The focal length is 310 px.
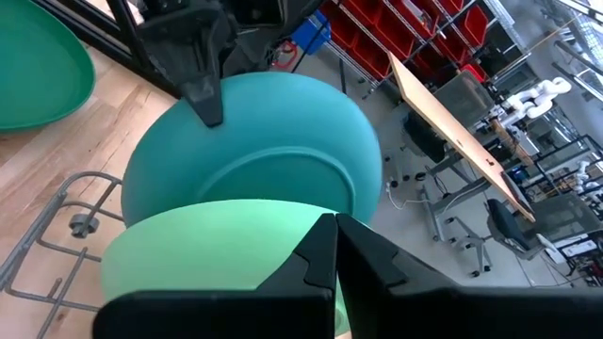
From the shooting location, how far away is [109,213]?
369 mm

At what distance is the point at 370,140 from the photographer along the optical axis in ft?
0.88

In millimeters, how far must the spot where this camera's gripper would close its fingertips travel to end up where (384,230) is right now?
2524

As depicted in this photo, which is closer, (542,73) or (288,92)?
(288,92)

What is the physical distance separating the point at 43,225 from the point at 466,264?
11.807ft

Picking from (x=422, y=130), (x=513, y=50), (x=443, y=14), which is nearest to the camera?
(x=422, y=130)

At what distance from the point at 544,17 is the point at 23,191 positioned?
597.4cm

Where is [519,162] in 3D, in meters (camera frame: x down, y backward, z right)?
(-0.094, -3.334, 2.392)

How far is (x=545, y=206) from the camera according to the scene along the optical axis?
9.617ft

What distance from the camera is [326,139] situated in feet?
0.80

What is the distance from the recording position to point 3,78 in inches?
14.71

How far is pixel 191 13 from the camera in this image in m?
0.20

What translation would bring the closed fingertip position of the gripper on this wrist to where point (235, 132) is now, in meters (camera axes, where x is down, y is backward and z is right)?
(-0.046, -0.108, -0.059)

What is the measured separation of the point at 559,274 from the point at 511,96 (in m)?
3.35

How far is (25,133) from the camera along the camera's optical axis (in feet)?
1.19

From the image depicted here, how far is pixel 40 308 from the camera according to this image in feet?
0.94

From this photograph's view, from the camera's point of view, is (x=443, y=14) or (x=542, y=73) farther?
(x=542, y=73)

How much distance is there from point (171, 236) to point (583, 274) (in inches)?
238.84

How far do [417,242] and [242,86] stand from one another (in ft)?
9.30

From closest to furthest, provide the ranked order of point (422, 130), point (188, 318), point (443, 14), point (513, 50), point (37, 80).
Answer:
point (188, 318)
point (37, 80)
point (422, 130)
point (443, 14)
point (513, 50)

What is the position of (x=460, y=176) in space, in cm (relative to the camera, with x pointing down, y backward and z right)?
(6.6, -350.6, 181.6)

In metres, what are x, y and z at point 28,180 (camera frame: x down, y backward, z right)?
(0.011, -0.337, -0.308)

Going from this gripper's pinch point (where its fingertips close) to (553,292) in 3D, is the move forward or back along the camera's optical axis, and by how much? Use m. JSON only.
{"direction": "back", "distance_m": 0.075}

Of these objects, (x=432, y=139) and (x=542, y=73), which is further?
(x=542, y=73)

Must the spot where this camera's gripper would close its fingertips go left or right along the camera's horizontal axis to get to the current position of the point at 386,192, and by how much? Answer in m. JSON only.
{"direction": "right", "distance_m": 0.770}

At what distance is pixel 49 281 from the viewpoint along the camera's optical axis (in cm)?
30.2

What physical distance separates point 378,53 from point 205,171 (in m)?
3.74
